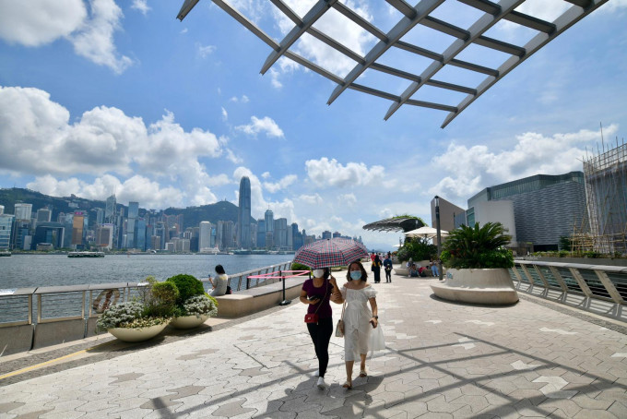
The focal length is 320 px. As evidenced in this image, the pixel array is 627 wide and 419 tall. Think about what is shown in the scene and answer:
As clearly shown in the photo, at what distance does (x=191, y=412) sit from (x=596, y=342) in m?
6.29

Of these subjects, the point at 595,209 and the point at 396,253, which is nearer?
the point at 396,253

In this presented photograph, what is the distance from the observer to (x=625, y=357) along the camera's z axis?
15.1 feet

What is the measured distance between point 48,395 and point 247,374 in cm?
242

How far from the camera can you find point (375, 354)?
529 cm

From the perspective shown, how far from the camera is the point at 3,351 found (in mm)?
6203

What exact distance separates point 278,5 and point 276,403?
477 centimetres

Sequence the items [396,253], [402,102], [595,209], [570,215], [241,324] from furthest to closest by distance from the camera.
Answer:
[570,215], [595,209], [396,253], [241,324], [402,102]

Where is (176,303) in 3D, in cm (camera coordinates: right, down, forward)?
(-323, 221, 766)

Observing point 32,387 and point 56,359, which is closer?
point 32,387

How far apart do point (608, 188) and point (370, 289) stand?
1893 inches

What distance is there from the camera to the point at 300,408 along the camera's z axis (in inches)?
135

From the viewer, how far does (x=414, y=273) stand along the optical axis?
65.1 ft

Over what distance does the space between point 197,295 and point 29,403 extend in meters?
4.27

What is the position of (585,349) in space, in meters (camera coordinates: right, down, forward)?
(4.24, 2.17, 5.05)

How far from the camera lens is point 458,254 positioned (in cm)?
1135

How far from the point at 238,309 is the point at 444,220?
244 ft

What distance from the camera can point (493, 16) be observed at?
438cm

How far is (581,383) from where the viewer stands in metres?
3.75

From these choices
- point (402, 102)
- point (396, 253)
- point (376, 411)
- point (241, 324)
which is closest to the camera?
point (376, 411)

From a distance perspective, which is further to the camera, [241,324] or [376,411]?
[241,324]

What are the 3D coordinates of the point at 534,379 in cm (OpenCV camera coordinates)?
(268, 206, 394)

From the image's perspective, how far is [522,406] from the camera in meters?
3.25
